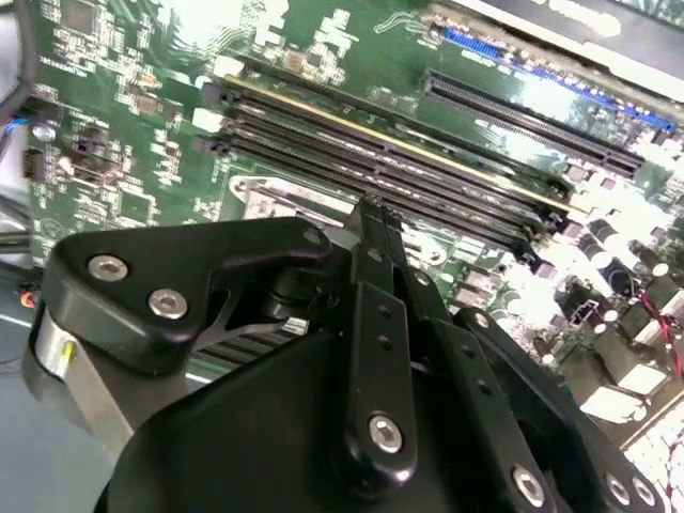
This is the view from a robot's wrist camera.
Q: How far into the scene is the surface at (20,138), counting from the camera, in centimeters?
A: Around 19.9 cm.
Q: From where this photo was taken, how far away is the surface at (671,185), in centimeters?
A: Around 17.2 cm.
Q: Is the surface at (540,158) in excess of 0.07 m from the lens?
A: Yep.
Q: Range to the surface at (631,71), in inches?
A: Around 3.6 in.
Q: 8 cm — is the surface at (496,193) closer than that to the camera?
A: Nope.
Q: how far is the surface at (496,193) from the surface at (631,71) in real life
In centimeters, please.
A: Around 8.6 cm.
